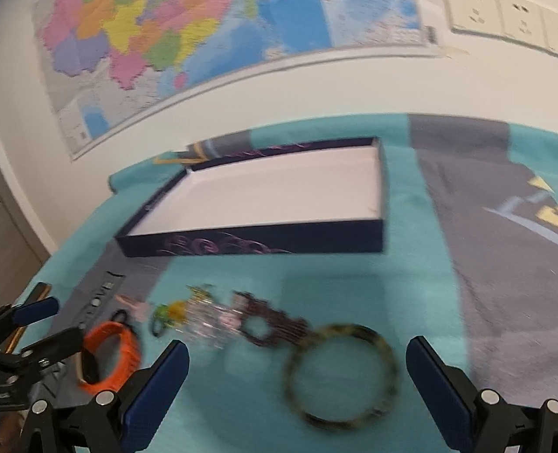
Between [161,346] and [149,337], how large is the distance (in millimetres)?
19

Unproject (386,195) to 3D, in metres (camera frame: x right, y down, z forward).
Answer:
(0.104, -0.033, 0.248)

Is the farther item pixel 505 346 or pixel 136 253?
pixel 136 253

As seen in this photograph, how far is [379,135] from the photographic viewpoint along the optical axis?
36.7 centimetres

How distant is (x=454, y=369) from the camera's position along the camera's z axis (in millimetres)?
67

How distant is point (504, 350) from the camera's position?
98 mm

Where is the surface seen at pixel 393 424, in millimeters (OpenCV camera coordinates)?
(54, 93, 93)

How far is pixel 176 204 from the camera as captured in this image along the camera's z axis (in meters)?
0.38

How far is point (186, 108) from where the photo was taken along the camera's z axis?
1.520ft

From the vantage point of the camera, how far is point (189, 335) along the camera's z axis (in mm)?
177

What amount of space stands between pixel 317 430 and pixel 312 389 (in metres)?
0.02

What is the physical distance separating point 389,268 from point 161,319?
18.0cm

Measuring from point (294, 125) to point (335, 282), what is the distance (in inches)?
12.16

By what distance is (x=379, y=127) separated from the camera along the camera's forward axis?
36.2 centimetres

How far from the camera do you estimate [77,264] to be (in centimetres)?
34.1

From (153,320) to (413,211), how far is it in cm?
24.9

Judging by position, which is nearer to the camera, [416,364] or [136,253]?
[416,364]

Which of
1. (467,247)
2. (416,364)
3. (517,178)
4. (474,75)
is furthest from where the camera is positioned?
(474,75)

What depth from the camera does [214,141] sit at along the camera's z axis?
1.549ft

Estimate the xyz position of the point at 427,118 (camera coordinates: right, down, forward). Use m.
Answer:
(0.214, -0.170, 0.332)

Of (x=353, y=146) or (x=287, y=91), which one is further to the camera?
(x=287, y=91)

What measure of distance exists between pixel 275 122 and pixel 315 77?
0.340 ft

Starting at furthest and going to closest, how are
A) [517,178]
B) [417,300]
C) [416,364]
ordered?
1. [517,178]
2. [417,300]
3. [416,364]
